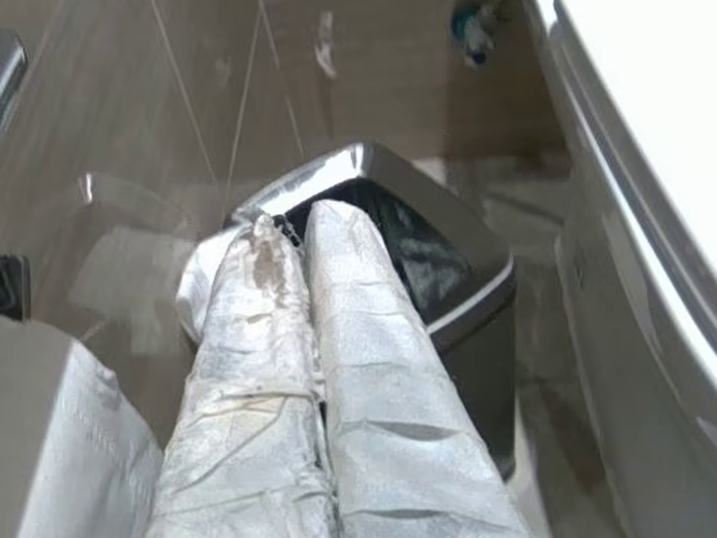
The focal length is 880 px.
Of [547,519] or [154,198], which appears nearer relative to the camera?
[154,198]

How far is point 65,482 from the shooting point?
0.849 ft

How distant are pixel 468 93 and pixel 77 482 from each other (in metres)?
0.954

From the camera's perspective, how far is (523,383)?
0.969 meters

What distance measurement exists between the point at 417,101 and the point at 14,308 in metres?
0.926

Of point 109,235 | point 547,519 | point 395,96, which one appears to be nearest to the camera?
point 109,235

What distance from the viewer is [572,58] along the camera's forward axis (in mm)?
629

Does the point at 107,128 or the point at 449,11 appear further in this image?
the point at 449,11

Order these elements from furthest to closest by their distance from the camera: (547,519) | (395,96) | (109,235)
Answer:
(395,96) → (547,519) → (109,235)

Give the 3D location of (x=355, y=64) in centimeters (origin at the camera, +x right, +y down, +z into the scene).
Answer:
(-0.8, -25.8, 111.9)

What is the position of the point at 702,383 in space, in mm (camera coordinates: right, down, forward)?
(173, 59, 477)

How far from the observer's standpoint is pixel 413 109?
1169mm

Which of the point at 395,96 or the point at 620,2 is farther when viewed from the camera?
the point at 395,96

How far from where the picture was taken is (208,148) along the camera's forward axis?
75.7 centimetres

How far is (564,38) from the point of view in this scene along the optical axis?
0.647 m

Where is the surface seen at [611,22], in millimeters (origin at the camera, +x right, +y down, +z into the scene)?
(163, -163, 612)

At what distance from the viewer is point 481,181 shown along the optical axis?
3.907ft

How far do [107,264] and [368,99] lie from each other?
0.691m

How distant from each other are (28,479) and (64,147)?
269mm

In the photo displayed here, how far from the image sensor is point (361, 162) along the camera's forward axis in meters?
0.799

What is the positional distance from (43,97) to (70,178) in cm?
4.9

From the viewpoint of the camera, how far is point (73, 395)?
270 mm

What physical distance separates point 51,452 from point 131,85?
37.6 centimetres
